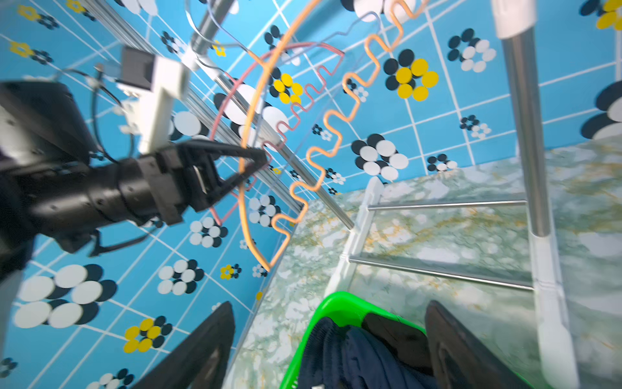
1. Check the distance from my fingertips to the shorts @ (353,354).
29.8cm
